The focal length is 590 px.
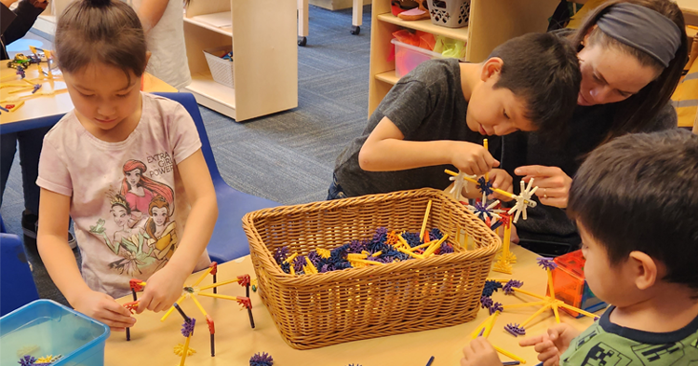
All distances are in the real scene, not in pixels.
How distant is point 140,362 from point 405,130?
2.22 ft

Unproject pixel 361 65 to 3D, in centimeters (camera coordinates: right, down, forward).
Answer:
(10, -91, 457)

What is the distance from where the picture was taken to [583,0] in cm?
260

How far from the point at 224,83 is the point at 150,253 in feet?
9.06

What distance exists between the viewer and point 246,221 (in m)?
1.03

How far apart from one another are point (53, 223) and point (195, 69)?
3.04 metres

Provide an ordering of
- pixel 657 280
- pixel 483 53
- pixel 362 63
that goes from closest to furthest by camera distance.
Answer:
pixel 657 280 → pixel 483 53 → pixel 362 63

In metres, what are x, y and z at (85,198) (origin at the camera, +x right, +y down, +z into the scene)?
(-0.50, 0.03, 1.12)

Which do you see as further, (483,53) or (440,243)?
(483,53)

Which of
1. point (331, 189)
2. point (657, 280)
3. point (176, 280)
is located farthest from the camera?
point (331, 189)

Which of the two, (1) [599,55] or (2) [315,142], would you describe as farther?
(2) [315,142]

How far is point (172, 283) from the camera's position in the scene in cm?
98

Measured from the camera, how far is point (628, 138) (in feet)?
2.27

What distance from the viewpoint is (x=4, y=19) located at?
6.63 ft

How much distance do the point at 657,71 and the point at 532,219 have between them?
1.38 feet

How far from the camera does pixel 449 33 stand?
109 inches

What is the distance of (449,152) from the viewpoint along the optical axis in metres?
1.15

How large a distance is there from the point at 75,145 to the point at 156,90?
715mm

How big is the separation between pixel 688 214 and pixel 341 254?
0.61 meters

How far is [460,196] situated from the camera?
1189 millimetres

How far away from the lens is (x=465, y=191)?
1249mm

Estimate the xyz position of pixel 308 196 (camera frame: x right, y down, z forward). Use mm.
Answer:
(-191, 61, 2775)

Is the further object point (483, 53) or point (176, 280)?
point (483, 53)
